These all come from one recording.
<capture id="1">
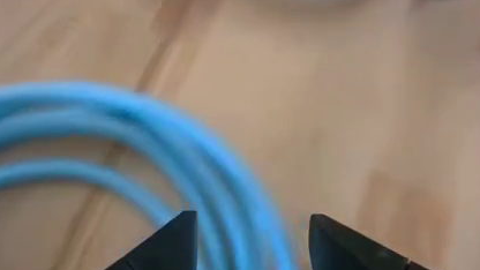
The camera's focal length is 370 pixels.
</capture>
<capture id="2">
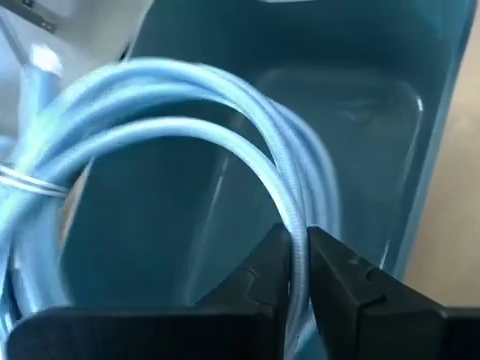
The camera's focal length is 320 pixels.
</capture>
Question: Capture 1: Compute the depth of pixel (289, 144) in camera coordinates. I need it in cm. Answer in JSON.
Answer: {"result_cm": 16.3}

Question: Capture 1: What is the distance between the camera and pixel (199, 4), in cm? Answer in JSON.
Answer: {"result_cm": 17.4}

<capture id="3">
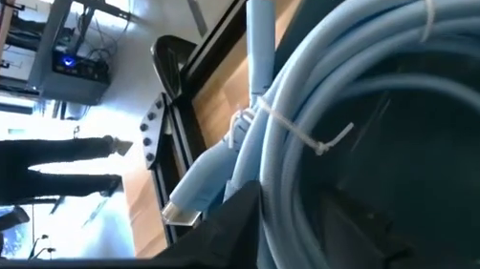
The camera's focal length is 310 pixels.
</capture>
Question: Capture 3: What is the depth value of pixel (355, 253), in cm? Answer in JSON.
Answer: {"result_cm": 7.1}

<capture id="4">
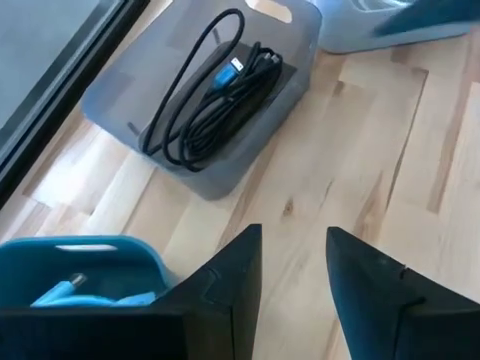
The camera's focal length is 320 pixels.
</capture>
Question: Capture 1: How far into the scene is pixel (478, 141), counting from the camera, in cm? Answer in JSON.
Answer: {"result_cm": 19.2}

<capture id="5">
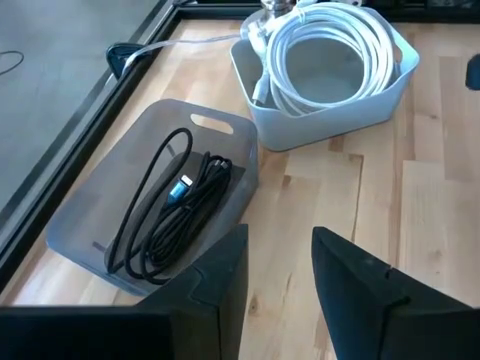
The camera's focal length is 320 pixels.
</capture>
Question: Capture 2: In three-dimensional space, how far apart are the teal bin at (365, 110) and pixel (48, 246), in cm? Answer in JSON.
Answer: {"result_cm": 15.8}

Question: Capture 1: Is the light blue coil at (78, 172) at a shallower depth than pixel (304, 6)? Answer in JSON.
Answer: {"result": true}

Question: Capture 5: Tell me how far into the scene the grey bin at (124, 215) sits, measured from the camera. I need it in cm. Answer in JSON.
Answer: {"result_cm": 38.4}

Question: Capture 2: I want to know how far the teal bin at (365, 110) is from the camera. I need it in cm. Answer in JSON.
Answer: {"result_cm": 16.9}

